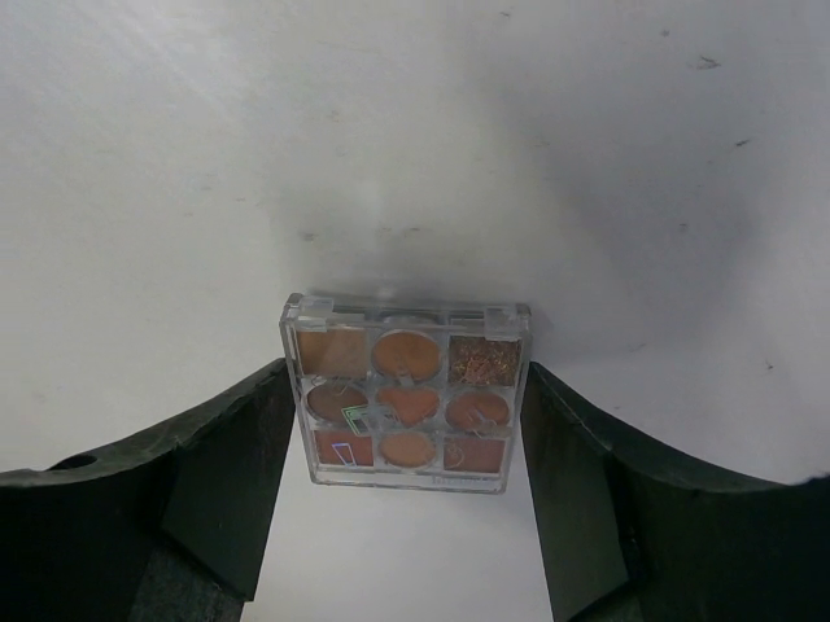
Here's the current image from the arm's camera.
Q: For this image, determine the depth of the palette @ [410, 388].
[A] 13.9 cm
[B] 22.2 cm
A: A
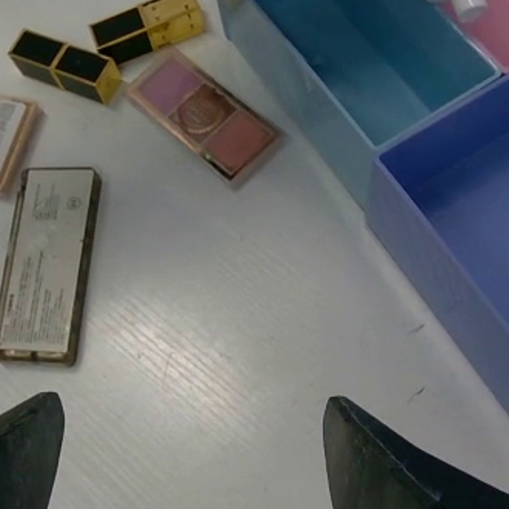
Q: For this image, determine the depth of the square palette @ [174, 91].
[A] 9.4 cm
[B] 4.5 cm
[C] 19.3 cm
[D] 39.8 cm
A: D
